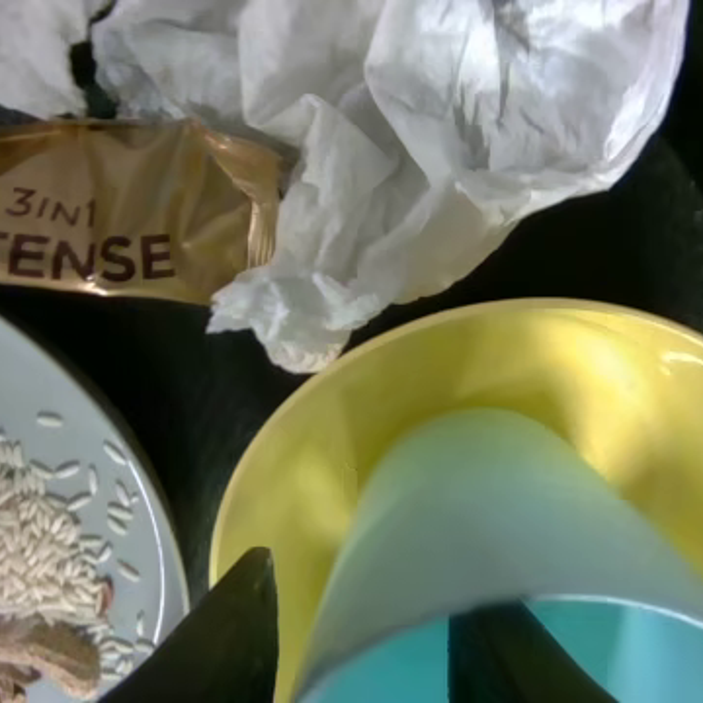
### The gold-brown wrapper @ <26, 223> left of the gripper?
Yes.

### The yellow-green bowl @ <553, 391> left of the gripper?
No.

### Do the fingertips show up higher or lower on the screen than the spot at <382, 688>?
Higher.

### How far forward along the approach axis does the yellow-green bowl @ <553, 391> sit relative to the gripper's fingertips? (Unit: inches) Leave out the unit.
2.2

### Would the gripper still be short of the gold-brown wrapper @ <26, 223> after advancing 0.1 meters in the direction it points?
No.

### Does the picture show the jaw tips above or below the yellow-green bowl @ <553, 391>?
Below.

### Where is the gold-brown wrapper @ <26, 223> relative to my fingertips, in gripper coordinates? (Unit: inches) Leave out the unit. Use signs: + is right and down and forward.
[-2.5, -1.7, 2.0]

